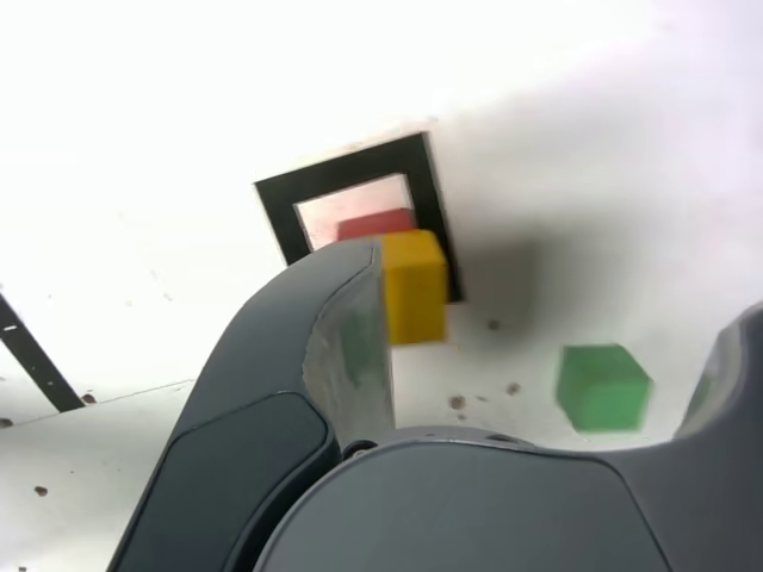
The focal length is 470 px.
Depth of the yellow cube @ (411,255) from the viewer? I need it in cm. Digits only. 20.0
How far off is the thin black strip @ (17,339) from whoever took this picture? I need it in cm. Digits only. 29.1
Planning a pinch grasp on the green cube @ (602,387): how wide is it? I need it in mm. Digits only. 57
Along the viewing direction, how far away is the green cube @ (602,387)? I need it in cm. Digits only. 27.2
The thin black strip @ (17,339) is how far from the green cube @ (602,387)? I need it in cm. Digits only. 36.1
